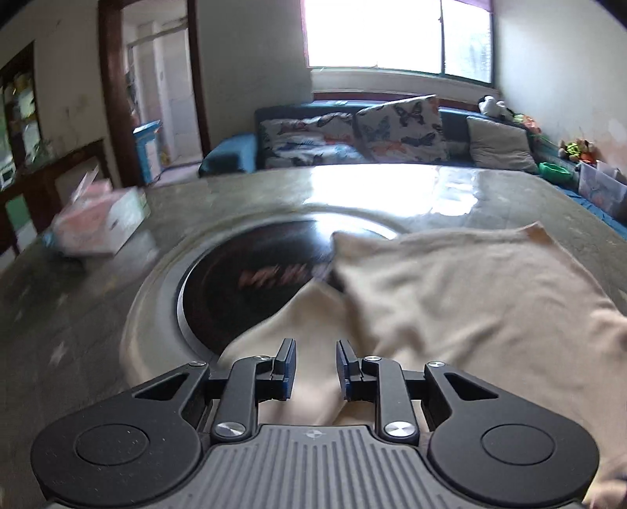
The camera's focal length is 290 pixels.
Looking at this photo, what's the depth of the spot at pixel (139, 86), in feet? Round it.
That's 9ft.
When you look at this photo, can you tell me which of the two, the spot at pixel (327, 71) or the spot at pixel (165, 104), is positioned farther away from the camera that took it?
It would be the spot at pixel (165, 104).
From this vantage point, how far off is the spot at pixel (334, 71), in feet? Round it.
Close to 7ft.
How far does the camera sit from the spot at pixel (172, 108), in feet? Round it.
The camera is 11ft from the spot at pixel (172, 108).
